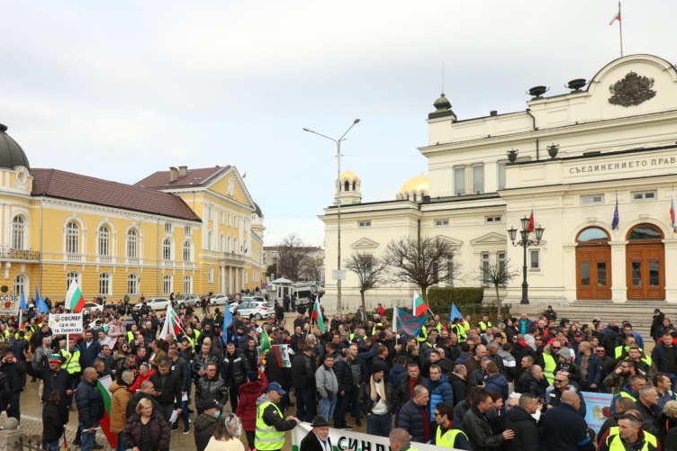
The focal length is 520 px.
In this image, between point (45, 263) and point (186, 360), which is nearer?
point (186, 360)

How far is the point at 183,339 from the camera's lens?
13.3 m

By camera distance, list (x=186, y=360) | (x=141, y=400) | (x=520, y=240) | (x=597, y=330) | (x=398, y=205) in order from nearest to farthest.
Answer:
(x=141, y=400) → (x=186, y=360) → (x=597, y=330) → (x=520, y=240) → (x=398, y=205)

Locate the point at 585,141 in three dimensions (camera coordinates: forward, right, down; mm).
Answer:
(45433, 18833, -6163)

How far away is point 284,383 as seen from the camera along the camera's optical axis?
37.5 ft

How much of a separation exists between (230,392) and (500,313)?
2247 cm

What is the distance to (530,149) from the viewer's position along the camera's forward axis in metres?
47.3

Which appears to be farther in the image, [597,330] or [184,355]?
[597,330]

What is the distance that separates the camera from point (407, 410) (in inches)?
282

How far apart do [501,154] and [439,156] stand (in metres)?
5.35

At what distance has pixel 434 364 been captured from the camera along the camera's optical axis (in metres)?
9.13

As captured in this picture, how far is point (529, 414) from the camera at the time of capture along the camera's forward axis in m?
6.40

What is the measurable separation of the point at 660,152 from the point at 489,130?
52.4 feet

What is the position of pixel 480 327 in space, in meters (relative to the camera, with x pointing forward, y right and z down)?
(19.64, 5.01, 3.78)

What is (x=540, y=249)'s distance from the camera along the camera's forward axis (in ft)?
120

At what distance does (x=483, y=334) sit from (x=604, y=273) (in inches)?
922

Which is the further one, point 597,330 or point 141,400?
point 597,330

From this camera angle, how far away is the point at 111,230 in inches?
1939

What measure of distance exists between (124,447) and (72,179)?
4881 centimetres

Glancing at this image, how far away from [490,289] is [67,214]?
120 ft

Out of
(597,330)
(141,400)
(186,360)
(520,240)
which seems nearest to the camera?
(141,400)

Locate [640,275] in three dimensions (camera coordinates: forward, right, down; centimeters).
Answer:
(3470, 1792, 327)

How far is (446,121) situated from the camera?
51.4m
